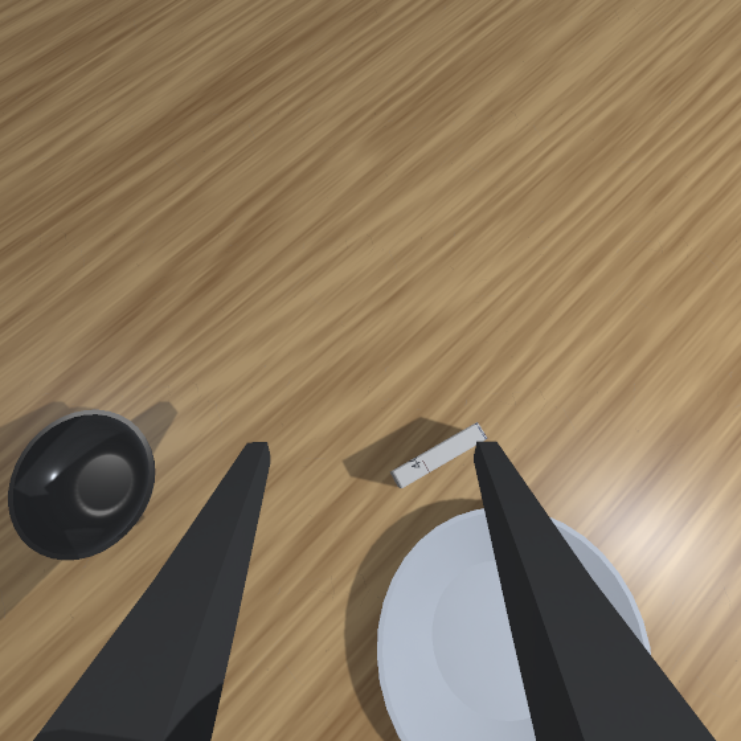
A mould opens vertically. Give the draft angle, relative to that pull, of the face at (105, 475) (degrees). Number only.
90

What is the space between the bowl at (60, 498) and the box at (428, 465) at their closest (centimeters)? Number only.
14

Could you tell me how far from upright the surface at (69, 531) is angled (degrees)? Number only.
42

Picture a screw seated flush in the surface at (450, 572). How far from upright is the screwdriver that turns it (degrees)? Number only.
27

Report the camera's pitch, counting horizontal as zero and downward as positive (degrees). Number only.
75

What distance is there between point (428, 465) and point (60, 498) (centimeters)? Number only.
24

